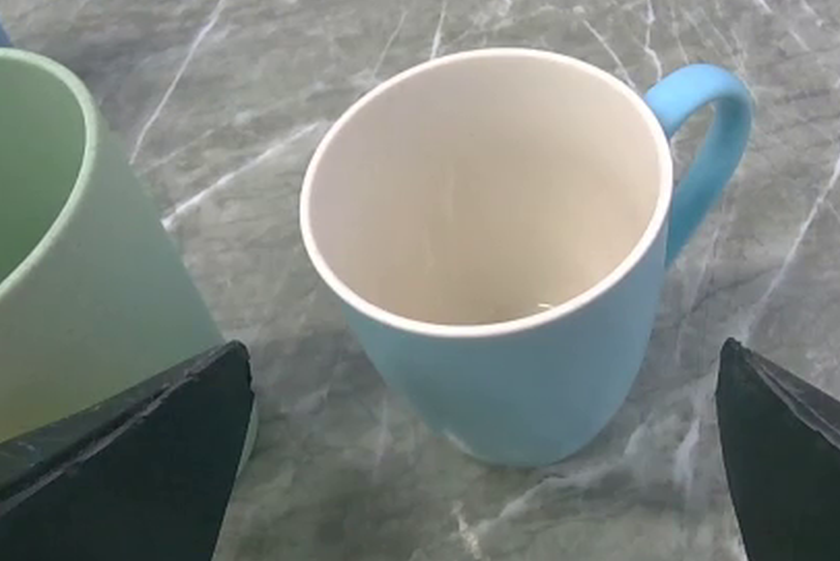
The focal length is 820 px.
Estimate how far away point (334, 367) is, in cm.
27.5
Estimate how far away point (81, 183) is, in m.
0.160
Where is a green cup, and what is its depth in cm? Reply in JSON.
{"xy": [9, 286], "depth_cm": 14.5}
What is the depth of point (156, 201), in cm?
32.8
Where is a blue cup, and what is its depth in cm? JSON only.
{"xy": [497, 220], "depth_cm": 24.0}
